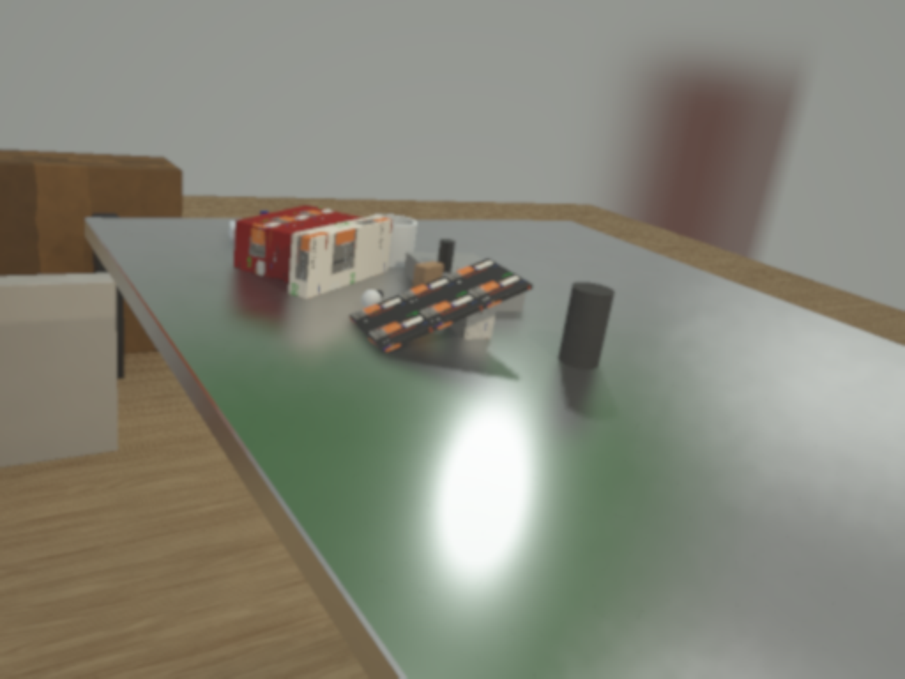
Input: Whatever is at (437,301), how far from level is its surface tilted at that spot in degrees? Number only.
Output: 22
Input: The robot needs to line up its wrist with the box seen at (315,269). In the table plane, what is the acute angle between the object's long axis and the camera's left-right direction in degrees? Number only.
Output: 63
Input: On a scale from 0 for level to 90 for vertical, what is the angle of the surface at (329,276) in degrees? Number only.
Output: 90
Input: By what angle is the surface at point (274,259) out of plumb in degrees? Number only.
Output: 0
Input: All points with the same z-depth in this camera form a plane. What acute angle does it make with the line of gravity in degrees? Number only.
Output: 20
